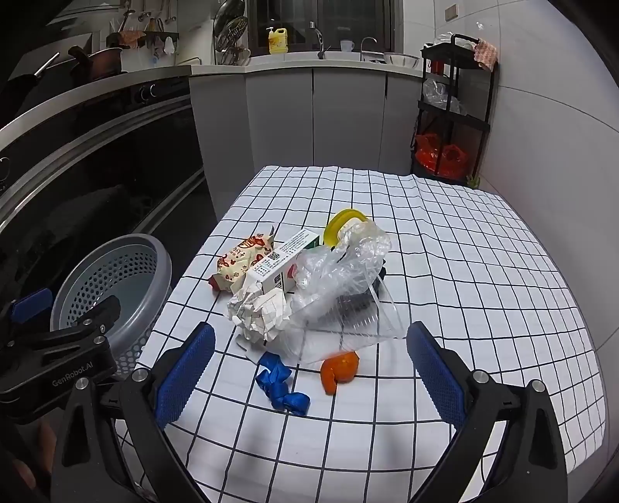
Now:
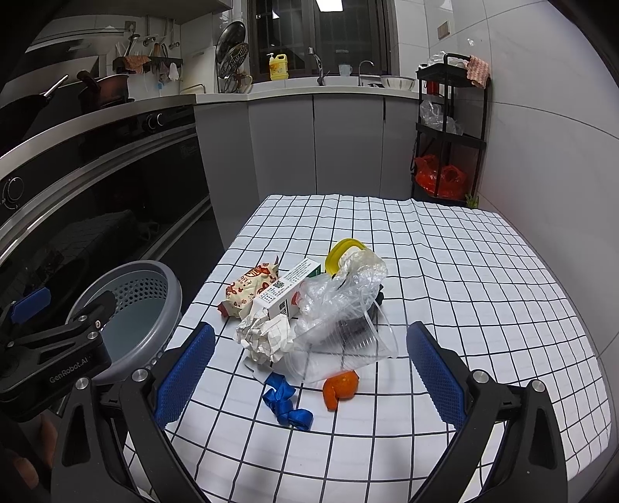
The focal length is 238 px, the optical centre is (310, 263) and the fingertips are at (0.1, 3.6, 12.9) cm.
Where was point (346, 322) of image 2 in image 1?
[346, 297]
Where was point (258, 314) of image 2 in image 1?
[251, 288]
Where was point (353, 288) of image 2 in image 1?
[355, 261]
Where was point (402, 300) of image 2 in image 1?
[404, 276]
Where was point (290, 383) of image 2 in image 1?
[285, 364]
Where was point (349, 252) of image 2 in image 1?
[349, 224]
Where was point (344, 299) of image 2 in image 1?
[345, 273]
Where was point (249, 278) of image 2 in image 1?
[242, 249]
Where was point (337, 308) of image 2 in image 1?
[337, 283]
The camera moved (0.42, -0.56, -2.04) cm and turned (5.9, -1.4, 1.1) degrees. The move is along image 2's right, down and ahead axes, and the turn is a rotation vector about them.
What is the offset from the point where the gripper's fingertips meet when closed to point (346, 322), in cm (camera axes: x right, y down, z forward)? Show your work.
Same point in image 1: (346, 297)
Lens distortion: small
Without the rotation = (346, 297) rotated by (-5.9, 1.4, -1.1) degrees = (354, 322)
Disparity in x = 354 − 346 = 8 px, too small to triangulate
Depth by eye ≈ 24.8 cm
Right of the camera = (x − centre x) × depth / focal length = (346 − 310) × 24.8 / 238 = 3.8 cm
Down from the camera = (y − centre y) × depth / focal length = (322 − 263) × 24.8 / 238 = 6.1 cm
From the fingertips = (right, down, depth) − fingertips = (3.8, 6.1, 24.8) − (0.1, 3.6, 12.9) = (3.7, 2.5, 11.9) cm
Between the fingers? no
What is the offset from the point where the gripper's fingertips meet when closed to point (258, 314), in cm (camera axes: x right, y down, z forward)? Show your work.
Same point in image 1: (251, 288)
Lens distortion: small
Without the rotation = (251, 288) rotated by (-5.9, 1.4, -1.1) degrees = (257, 314)
Disparity in x = 257 − 258 = -1 px, too small to triangulate
Depth by eye ≈ 23.4 cm
Right of the camera ≈ -5.3 cm
Down from the camera ≈ 5.2 cm
From the fingertips = (right, down, depth) − fingertips = (-5.3, 5.2, 23.4) − (0.1, 3.6, 12.9) = (-5.4, 1.6, 10.5) cm
Between the fingers? no
